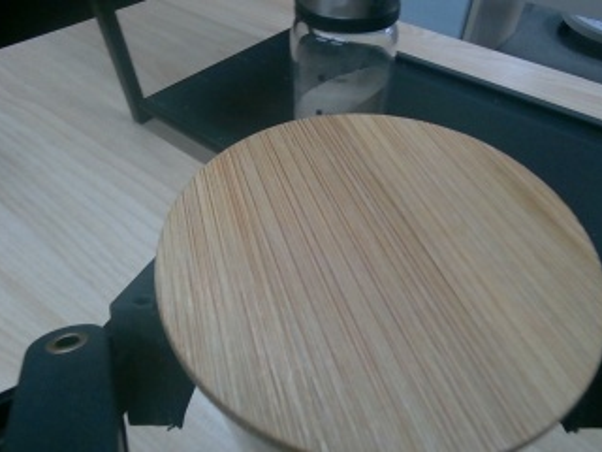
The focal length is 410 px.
How far off is point (599, 55) from the bamboo lid @ (380, 283) (inches)? Answer: 86.2 inches
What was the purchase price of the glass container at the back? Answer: The purchase price of the glass container cannot be determined from the photo.
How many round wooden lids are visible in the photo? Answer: There is one round wooden lid visible.
How far is the bamboo lid @ (380, 283) from where the picture was taken (inches)? Answer: 2.7 inches
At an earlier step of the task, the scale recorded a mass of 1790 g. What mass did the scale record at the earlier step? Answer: The scale recorded a mass of 1790 g.
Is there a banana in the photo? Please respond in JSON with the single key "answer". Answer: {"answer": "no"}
